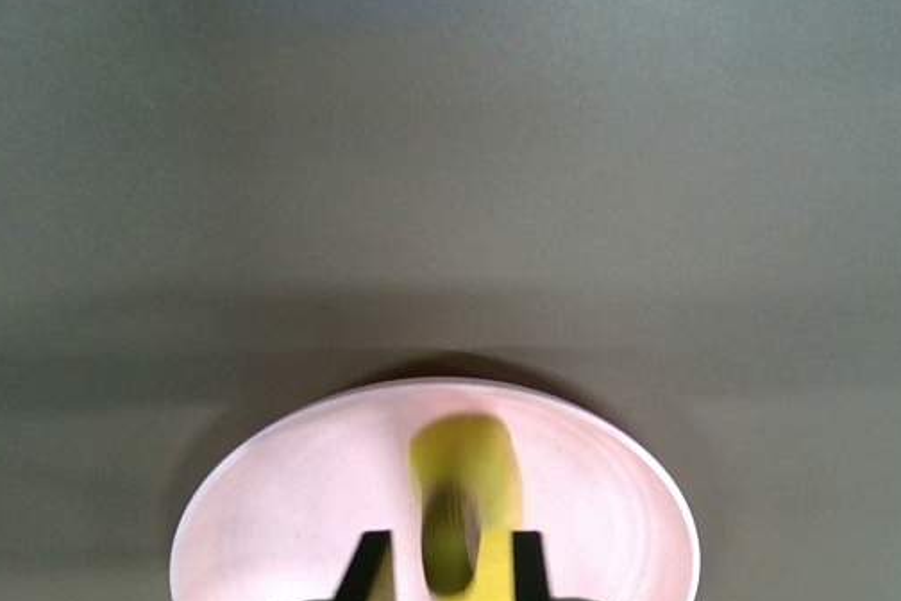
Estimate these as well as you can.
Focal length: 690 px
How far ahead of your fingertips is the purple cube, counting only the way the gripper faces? I can't answer that: there isn't a purple cube in the photo.
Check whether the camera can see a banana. yep
